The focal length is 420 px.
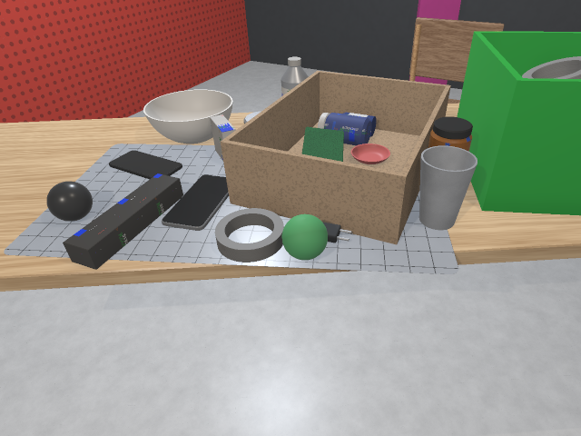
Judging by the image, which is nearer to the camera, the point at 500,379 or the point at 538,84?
the point at 538,84

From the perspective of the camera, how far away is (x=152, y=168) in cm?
84.3

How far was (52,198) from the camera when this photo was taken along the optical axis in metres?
0.68

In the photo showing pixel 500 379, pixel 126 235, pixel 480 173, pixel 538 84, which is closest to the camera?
pixel 538 84

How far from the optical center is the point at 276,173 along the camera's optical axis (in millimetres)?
657

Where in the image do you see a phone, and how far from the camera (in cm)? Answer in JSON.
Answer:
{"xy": [198, 203], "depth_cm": 73.2}

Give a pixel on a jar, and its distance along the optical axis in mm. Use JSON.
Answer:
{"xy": [350, 126], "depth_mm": 855}

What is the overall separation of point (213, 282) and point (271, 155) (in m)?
1.28

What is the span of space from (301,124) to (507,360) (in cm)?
114.2

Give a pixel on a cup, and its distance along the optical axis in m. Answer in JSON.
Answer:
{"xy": [444, 184], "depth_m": 0.594}

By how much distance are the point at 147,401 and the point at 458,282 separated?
1.28 m

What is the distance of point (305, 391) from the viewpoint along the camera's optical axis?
4.539 ft

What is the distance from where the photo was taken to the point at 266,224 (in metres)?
0.68

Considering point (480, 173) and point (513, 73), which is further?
point (480, 173)

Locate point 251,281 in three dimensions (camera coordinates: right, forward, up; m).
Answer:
(-0.167, 1.820, -0.275)

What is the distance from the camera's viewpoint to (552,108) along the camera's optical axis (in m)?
0.57

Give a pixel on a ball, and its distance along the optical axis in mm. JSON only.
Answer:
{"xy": [69, 201], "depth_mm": 680}

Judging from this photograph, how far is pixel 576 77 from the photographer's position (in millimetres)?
604

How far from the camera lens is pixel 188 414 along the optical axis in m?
1.35

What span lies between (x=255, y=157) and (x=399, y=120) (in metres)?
0.42

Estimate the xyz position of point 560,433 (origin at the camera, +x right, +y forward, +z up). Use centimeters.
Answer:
(81.7, 122.0, -65.2)
